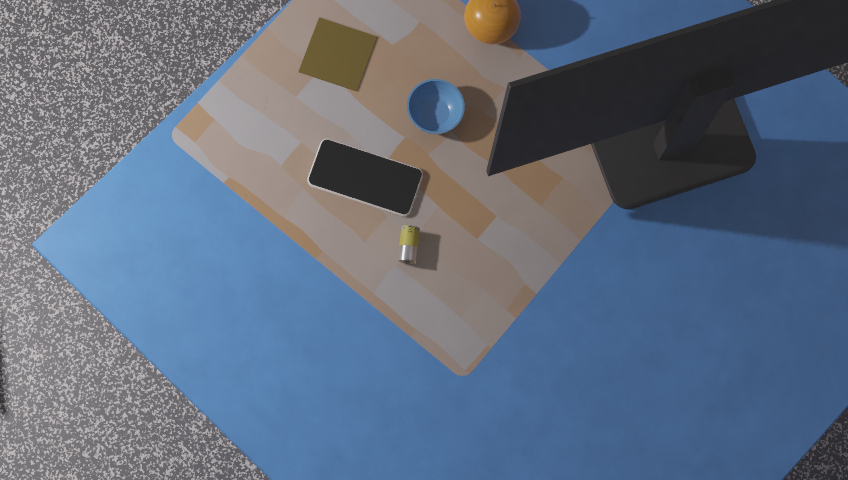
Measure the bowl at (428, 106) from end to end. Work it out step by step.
Real size: about 8.1 cm
Edges: (407, 106), (464, 106)
Size in pixels = 464 - 407 = 57 px
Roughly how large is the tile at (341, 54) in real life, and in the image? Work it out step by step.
Real size: about 8.7 cm
Edges: (309, 44), (366, 63)
Size in pixels = sqrt((366 - 309)^2 + (63 - 44)^2) = 60 px
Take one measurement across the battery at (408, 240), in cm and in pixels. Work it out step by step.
Real size: about 5.4 cm
Edges: (406, 263), (410, 225)
Size in pixels = sqrt((410 - 406)^2 + (263 - 225)^2) = 38 px
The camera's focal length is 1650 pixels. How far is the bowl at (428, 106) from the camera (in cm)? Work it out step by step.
Depth = focal length * real size / size in pixels = 1650 * 8.1 / 57 = 234.5 cm
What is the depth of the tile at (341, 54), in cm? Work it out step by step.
Depth = focal length * real size / size in pixels = 1650 * 8.7 / 60 = 239.2 cm
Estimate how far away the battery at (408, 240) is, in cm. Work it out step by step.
Depth = focal length * real size / size in pixels = 1650 * 5.4 / 38 = 234.5 cm
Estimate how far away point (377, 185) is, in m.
2.327
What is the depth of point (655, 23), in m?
2.412
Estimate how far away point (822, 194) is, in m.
2.356
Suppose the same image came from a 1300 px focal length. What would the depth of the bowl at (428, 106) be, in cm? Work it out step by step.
Depth = focal length * real size / size in pixels = 1300 * 8.1 / 57 = 184.7 cm
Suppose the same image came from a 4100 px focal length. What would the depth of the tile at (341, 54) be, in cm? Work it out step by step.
Depth = focal length * real size / size in pixels = 4100 * 8.7 / 60 = 594.5 cm
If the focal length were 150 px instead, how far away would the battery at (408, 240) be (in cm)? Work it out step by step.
Depth = focal length * real size / size in pixels = 150 * 5.4 / 38 = 21.3 cm
